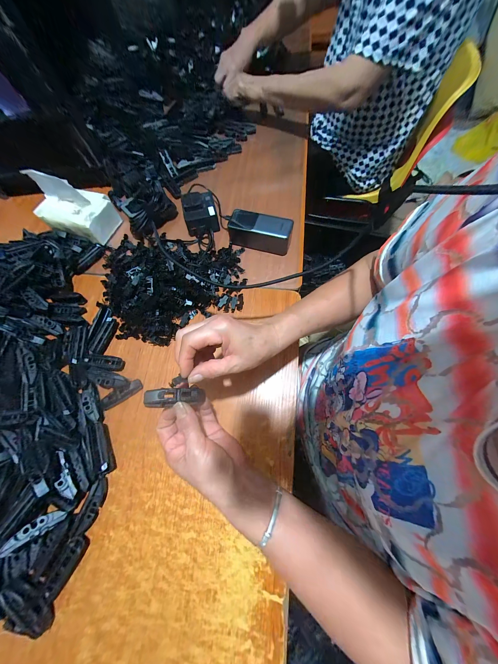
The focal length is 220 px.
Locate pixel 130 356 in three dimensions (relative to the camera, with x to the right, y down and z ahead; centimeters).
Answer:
(-22.2, 4.7, 40.9)

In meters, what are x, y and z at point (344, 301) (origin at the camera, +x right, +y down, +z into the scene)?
(0.142, -0.045, 0.324)

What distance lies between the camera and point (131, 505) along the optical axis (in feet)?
1.061

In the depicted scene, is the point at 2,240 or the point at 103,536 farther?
the point at 2,240

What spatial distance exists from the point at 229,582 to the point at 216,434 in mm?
194

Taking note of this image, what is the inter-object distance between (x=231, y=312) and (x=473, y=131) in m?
2.273

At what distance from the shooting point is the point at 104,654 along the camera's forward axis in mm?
269

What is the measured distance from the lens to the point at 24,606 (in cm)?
27.1

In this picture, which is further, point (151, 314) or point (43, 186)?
point (43, 186)

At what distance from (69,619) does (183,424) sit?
0.306 m

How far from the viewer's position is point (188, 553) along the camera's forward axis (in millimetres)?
300

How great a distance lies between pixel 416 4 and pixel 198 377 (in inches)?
31.13

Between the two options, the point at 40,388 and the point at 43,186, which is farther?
the point at 43,186

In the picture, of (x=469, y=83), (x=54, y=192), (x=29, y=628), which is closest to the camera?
(x=29, y=628)

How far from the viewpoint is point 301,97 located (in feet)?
1.771

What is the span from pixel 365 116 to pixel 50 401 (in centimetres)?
98.2

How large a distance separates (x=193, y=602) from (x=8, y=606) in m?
0.223

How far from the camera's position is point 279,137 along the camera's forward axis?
0.644m

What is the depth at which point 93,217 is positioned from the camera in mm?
463

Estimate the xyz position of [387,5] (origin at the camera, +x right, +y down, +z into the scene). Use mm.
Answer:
(275, -649, 434)

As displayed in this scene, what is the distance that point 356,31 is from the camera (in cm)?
54.4

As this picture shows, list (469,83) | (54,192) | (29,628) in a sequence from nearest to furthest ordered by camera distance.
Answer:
(29,628)
(54,192)
(469,83)

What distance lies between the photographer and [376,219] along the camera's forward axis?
0.855 metres
